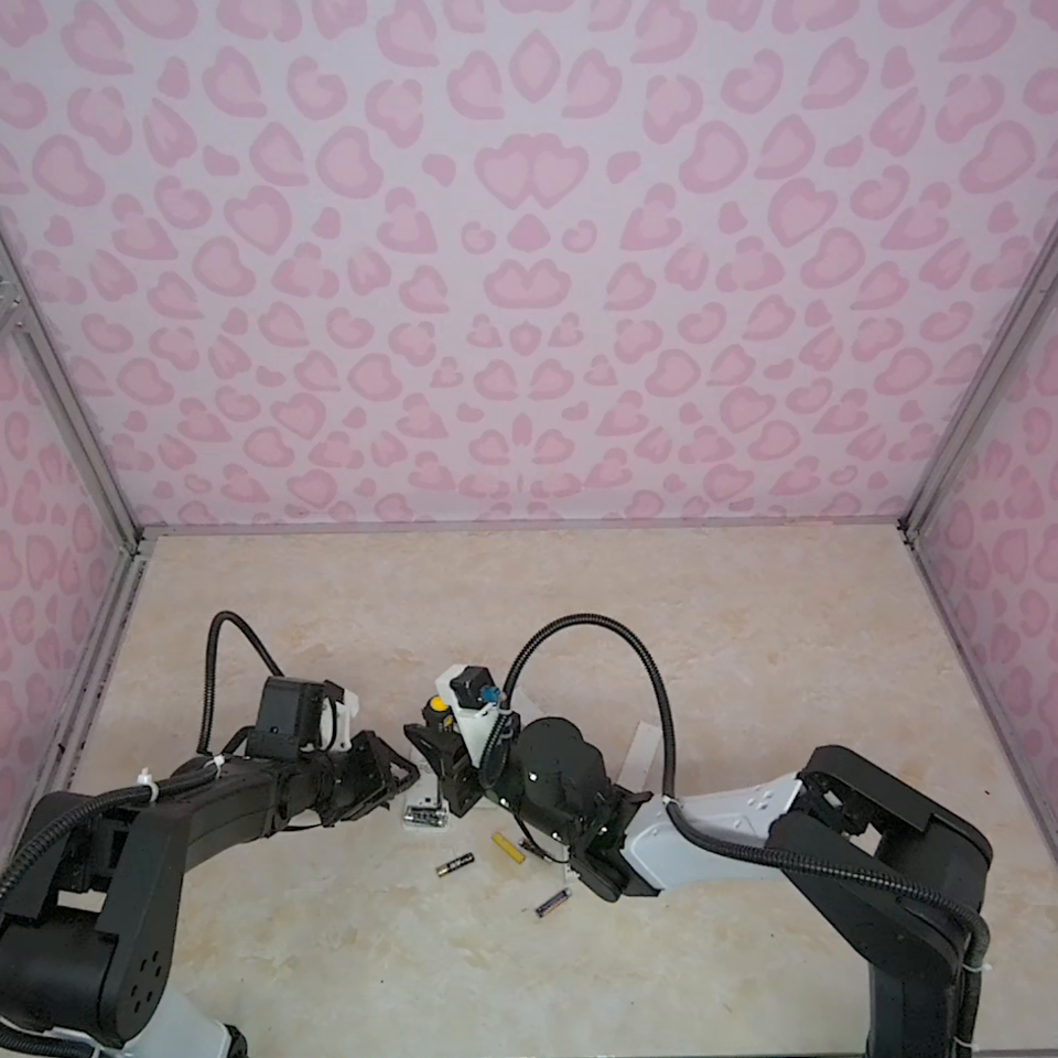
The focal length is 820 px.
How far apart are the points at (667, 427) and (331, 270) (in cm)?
48.6
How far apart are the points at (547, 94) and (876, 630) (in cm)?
78.3
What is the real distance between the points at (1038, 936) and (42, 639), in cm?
119.3
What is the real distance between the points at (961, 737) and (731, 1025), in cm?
47.1
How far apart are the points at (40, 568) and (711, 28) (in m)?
0.969
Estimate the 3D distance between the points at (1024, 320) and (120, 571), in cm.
125.0
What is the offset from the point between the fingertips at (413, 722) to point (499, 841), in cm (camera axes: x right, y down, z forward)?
9.1, 14.2, 6.1
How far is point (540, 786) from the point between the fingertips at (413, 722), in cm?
20.2
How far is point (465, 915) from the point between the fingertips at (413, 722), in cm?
21.3
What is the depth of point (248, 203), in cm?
90.2
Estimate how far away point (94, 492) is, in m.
1.169
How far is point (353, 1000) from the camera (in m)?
0.819
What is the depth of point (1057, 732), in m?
0.996
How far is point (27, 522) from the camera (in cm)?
101.9
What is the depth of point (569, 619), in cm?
73.5
